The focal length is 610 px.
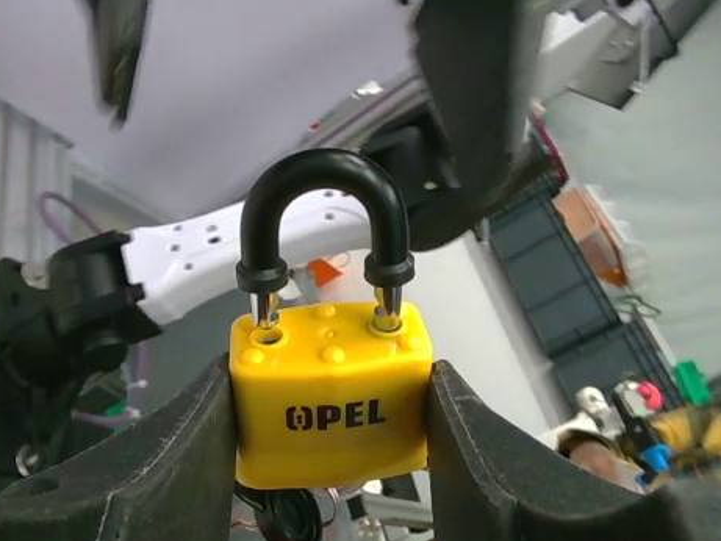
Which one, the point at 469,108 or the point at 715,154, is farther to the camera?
the point at 715,154

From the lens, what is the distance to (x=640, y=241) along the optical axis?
2.505m

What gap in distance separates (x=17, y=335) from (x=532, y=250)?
2.180m

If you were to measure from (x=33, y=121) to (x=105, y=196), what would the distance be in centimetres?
10.9

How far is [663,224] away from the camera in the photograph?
2.489m

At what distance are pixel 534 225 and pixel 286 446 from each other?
8.025 feet

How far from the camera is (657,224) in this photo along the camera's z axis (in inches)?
98.40

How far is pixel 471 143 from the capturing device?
13.2cm

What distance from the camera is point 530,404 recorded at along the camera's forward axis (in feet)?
7.452

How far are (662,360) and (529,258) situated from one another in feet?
2.011

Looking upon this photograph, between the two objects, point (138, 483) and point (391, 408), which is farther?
point (391, 408)

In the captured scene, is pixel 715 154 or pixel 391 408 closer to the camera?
pixel 391 408

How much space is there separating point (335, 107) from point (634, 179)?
214.9cm

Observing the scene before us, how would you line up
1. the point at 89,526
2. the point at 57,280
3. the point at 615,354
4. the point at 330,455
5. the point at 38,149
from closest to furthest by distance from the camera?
the point at 89,526
the point at 330,455
the point at 57,280
the point at 38,149
the point at 615,354

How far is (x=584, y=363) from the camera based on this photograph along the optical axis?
7.427 feet

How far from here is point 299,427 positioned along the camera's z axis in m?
0.128

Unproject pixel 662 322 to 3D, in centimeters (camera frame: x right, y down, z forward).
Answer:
(120.2, 20.9, 241.4)

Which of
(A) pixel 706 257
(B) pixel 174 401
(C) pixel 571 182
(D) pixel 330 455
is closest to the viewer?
(B) pixel 174 401

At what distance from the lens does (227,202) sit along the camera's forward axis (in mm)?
860

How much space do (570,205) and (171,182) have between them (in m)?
1.984

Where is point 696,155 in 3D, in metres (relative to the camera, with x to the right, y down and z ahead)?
(1.373, -0.469, 2.497)

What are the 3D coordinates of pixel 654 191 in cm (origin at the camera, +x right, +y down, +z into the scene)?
(121.6, -32.6, 252.9)

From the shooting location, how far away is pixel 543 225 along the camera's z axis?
2447 millimetres
